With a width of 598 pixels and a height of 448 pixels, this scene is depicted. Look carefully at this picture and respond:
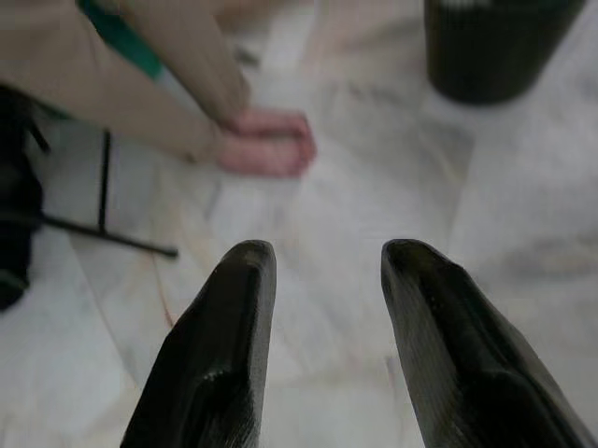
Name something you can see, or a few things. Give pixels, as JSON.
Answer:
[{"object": "bin", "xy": [495, 46]}]

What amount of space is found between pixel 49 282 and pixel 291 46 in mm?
837

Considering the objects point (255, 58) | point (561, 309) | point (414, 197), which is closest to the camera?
point (561, 309)

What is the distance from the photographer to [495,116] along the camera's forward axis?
2.628 ft

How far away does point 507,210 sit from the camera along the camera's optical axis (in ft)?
2.277

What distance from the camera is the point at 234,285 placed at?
70 mm

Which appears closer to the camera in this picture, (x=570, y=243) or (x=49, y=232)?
(x=570, y=243)

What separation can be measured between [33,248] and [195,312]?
3.759ft

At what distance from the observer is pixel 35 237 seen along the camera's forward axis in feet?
3.268

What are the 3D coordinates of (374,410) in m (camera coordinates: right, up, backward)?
(0.117, -0.316, -0.633)

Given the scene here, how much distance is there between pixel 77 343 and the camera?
0.863 meters

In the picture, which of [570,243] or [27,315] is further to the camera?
[27,315]

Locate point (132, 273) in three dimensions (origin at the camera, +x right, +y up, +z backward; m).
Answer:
(-0.390, -0.120, -0.868)

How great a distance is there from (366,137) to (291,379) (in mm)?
516

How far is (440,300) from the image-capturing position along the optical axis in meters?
0.068

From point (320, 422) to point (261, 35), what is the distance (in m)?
0.913

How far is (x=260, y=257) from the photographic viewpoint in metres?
0.083

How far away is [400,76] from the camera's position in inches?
34.05
